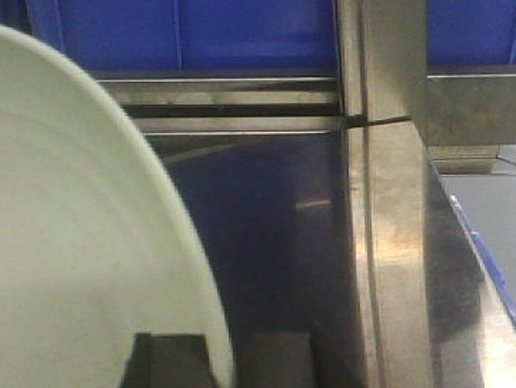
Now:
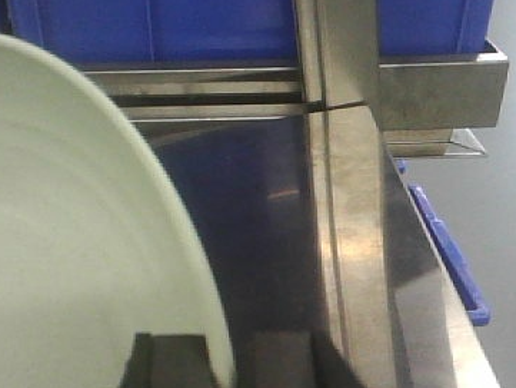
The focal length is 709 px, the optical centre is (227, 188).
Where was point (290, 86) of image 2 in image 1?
[328, 97]
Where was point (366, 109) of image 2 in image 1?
[411, 125]
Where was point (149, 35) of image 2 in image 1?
[176, 40]
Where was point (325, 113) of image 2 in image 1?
[366, 129]
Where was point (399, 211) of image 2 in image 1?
[454, 245]
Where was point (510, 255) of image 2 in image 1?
out of view
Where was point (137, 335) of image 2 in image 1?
on the gripper
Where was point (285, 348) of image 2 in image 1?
on the gripper
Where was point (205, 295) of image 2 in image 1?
on the gripper
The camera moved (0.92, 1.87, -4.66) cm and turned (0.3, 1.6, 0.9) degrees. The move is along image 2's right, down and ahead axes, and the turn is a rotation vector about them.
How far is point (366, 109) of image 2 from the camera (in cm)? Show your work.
Same point in image 1: (411, 125)
Lens distortion: small
Corrected for the turn = (411, 125) rotated by (-0.3, -1.6, -0.9) degrees = (389, 126)
Shift in x = 389 - 366 = 23 px
Pixels from centre = 389 - 227 = 162 px
Depth = (focal length × move right - pixels from centre × move ahead) / shift = (709 × 0.92 - 162 × (-4.66)) / 23 = (652.28 - (-754.92)) / 23 = 1407.2 / 23 = 61.2 cm
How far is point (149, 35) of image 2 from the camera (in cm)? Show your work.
Same point in image 1: (176, 40)
Lens distortion: small
Corrected for the turn = (176, 40) rotated by (-0.3, -1.6, -0.9) degrees = (154, 44)
Shift in y = 44 - 35 = 9 px, too small to triangulate
Depth by eye ≈ 67.9 cm
